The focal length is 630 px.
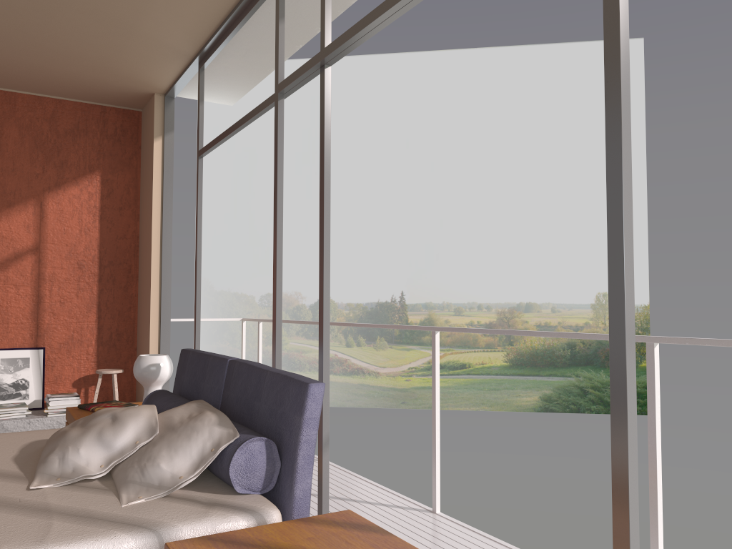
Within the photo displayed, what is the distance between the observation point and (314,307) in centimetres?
2283

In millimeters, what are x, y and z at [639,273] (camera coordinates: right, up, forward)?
(9121, 36, 21148)

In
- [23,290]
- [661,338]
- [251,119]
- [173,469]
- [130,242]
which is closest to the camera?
[173,469]

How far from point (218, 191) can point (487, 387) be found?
12072 millimetres

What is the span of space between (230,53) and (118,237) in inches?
89.5

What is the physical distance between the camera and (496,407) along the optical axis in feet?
71.0

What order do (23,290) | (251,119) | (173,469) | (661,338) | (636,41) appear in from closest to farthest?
(173,469) → (661,338) → (251,119) → (23,290) → (636,41)

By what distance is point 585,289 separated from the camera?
21.4 m

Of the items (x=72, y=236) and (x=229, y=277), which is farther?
(x=229, y=277)

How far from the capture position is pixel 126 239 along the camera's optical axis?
20.3 ft

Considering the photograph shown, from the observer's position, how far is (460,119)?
22.4 metres

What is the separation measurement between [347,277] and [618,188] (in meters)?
21.2

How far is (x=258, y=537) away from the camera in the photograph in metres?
1.71

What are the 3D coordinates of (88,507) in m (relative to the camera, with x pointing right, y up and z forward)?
(-0.86, -0.72, 1.96)

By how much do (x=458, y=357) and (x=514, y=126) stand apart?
828cm

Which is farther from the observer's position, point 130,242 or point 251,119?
point 130,242

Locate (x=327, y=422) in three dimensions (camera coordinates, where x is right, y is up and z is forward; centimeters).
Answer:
(-18, -70, 302)

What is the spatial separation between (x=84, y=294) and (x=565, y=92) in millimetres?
19584

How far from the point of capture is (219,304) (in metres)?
23.4

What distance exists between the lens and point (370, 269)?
22.6 meters

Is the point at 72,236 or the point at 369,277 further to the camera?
the point at 369,277

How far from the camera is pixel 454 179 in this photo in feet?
73.1

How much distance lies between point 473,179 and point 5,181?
18089mm
